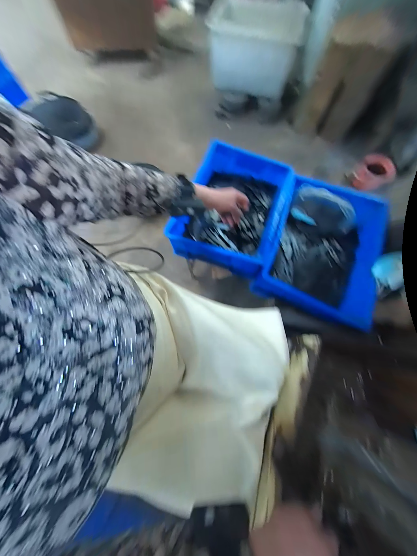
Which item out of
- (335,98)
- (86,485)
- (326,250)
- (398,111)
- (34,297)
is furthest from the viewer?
(335,98)

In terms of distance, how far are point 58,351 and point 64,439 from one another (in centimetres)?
6.9

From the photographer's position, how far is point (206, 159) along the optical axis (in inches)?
27.30

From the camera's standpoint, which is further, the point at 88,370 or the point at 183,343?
the point at 183,343

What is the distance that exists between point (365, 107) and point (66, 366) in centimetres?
269.8

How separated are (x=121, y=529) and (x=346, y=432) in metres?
0.462

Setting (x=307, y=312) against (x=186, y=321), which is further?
(x=307, y=312)

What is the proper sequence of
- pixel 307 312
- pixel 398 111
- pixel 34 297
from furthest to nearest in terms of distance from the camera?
pixel 398 111
pixel 307 312
pixel 34 297

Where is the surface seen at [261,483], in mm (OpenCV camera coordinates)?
(90, 349, 306)

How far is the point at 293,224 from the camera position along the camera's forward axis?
633 millimetres

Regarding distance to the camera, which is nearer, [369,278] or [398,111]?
[369,278]

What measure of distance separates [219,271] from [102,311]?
3.656 ft

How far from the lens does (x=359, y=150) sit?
1.588 metres

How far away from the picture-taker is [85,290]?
159 millimetres

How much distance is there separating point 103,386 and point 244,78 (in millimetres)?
2370

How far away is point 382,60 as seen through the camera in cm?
125.6

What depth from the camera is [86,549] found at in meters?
0.191

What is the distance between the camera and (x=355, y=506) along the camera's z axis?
0.343 meters

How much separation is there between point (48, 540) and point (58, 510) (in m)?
0.020

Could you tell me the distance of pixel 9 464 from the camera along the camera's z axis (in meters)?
0.119

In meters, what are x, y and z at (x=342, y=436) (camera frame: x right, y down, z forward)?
(0.308, 0.364, 0.412)

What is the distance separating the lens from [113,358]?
0.162m

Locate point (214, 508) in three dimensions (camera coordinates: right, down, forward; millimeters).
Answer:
(8, 305, 238)
